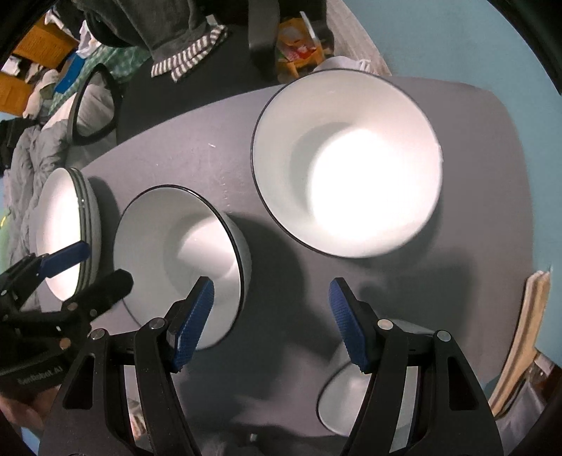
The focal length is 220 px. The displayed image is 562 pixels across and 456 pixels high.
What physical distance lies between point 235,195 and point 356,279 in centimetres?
11.5

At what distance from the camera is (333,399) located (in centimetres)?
10.3

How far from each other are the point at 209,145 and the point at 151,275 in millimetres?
122

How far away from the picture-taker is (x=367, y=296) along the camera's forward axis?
15.3cm

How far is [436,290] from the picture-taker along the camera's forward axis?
0.462ft

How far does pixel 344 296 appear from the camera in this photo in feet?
0.309

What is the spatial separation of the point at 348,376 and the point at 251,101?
218 mm

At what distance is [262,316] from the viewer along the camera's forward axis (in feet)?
0.555

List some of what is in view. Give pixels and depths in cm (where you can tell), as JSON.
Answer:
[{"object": "large bowl", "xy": [348, 165], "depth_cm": 14.6}, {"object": "small bowl", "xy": [355, 403], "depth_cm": 10.0}, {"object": "grey counter", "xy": [474, 147]}]

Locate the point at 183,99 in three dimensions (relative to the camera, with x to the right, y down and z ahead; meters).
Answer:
(-0.210, -0.303, 0.419)

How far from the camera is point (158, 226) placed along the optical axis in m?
0.156

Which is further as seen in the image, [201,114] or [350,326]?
[201,114]

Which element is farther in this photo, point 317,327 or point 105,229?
point 105,229

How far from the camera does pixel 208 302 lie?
0.101 metres

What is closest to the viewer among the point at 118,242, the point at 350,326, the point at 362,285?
the point at 350,326

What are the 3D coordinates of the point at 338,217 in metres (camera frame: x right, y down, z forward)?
(0.046, -0.007, 0.146)

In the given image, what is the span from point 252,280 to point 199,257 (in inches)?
1.92

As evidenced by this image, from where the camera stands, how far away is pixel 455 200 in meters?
0.136
